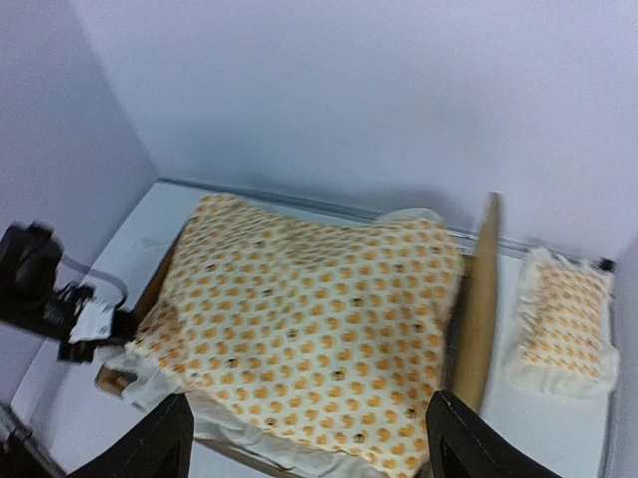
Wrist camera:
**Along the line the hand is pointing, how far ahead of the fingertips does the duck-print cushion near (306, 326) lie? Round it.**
0.24 metres

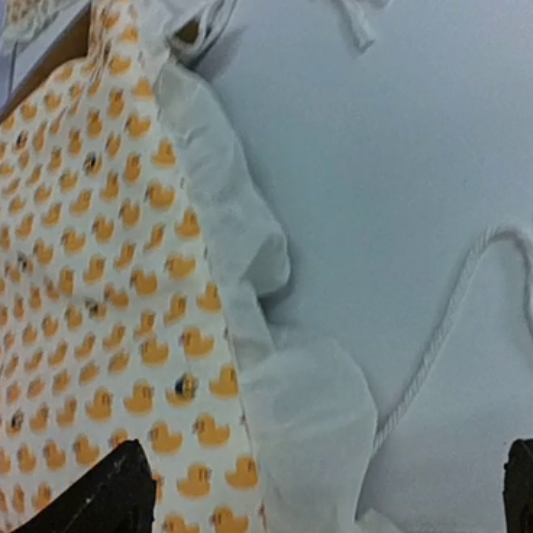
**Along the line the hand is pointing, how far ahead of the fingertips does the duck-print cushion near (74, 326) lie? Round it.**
0.14 metres

